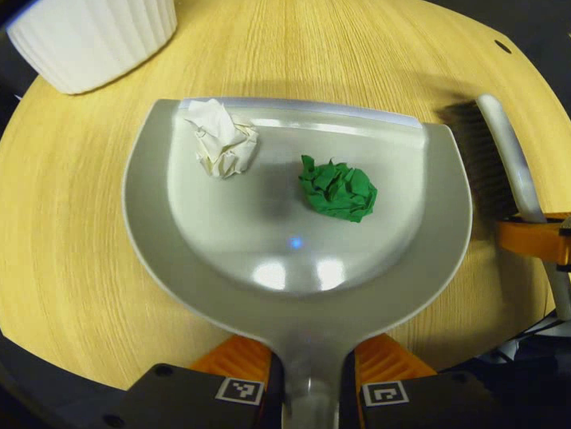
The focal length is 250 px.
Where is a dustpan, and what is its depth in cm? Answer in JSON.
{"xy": [294, 240], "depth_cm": 15.1}
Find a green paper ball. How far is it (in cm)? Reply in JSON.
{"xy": [339, 189], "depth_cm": 14.8}
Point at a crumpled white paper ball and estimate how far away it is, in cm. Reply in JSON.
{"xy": [221, 144], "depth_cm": 14.2}
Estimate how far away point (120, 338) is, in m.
0.135
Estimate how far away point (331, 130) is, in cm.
16.2
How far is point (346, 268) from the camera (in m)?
0.149
